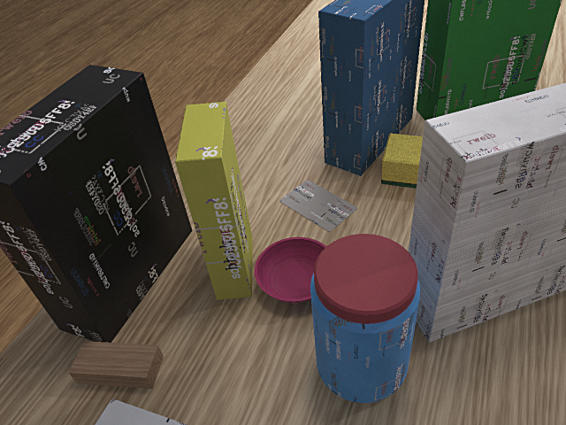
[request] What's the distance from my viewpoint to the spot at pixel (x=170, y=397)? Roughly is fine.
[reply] approximately 0.46 m
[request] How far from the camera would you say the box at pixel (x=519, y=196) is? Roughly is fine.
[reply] approximately 0.36 m
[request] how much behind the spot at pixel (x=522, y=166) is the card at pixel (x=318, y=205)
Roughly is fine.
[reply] approximately 0.28 m
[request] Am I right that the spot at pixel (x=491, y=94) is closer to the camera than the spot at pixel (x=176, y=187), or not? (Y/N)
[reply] N
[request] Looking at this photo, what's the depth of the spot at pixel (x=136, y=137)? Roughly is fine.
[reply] approximately 0.48 m
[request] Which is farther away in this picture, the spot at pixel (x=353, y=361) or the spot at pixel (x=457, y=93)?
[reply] the spot at pixel (x=457, y=93)
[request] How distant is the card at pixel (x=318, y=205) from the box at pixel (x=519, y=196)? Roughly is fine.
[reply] approximately 0.29 m
